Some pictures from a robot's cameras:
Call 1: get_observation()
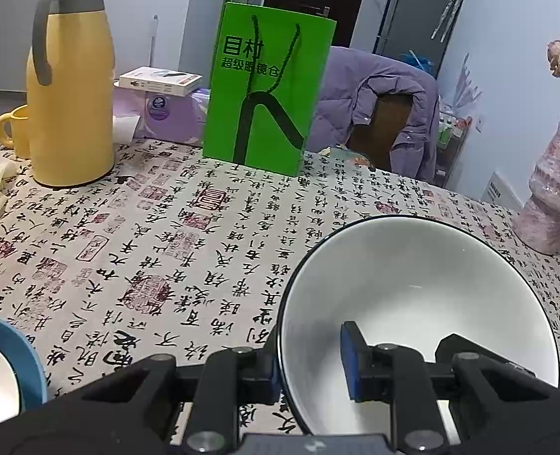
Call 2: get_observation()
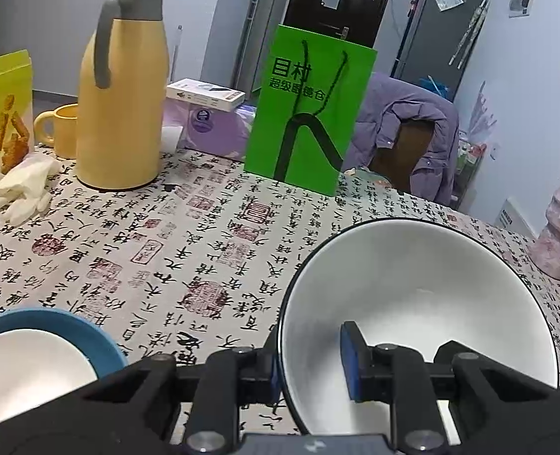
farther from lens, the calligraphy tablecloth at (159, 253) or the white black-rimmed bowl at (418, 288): The calligraphy tablecloth.
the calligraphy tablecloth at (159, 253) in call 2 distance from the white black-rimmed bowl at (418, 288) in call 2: 343 mm.
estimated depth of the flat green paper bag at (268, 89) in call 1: 583 mm.
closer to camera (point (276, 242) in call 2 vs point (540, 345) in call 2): Point (540, 345) in call 2.
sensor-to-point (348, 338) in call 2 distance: 130 mm.
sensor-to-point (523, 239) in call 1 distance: 619 mm.
